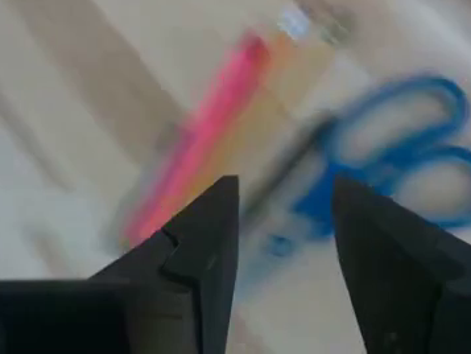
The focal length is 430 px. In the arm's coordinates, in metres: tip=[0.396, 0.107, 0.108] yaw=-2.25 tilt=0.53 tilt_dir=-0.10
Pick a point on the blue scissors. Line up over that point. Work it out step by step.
Blue scissors: at (300, 223)
Where the gripper would land: (334, 171)
Offset right in the image ≈ -0.018 m
Offset up in the image ≈ -0.027 m
Image right, in the arm's axes = (cos(yaw), sin(yaw)) = (cos(-2.25), sin(-2.25)) = (-0.628, -0.778)
Image up, in the arm's axes = (-sin(yaw), cos(yaw)) = (0.778, -0.628)
Move = offset right * image right + offset up * image up = -0.018 * (-0.628, -0.778) + (-0.027) * (0.778, -0.628) = (-0.010, 0.031) m
Target = tip + move = (0.396, 0.107) + (-0.010, 0.031) = (0.386, 0.138) m
Length of the move = sqrt((-0.010)^2 + 0.031^2) = 0.033 m
Lined up before the move (within 0.02 m)? 0.033 >= 0.02, so no
